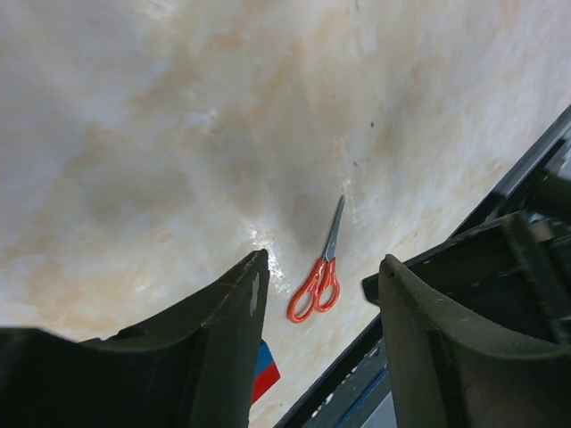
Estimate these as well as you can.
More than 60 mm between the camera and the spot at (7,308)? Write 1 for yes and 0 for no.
1
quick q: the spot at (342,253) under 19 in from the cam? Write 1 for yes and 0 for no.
1
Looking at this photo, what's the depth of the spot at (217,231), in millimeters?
Close to 189 mm.
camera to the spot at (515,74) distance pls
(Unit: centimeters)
Depth: 34.5 cm.
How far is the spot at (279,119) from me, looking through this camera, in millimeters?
Somewhere near 186 mm.
